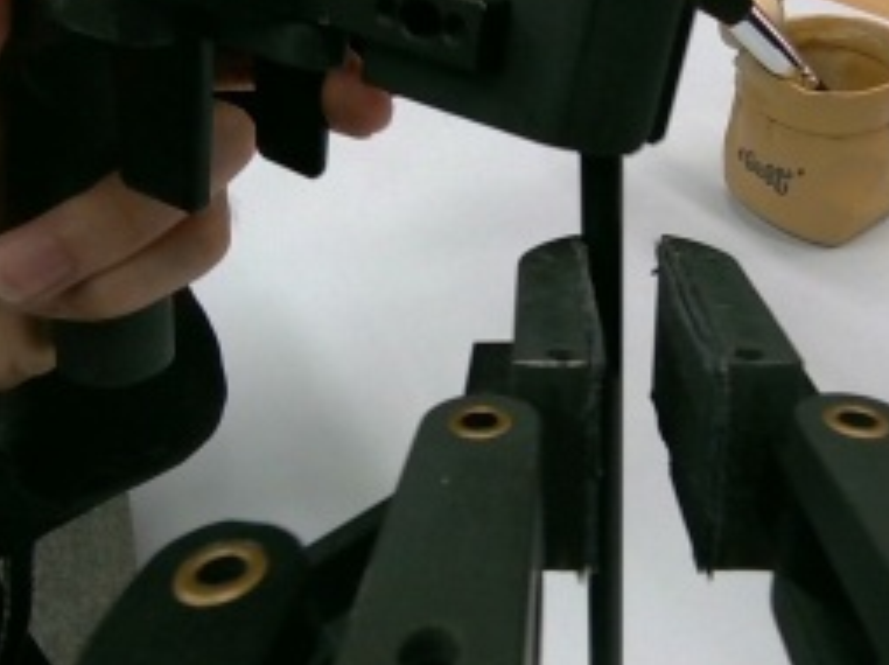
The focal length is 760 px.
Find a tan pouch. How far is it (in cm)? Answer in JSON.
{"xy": [817, 141], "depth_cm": 30.9}
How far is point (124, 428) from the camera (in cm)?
19.2
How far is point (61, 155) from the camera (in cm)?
14.4
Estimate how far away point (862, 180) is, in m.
0.318
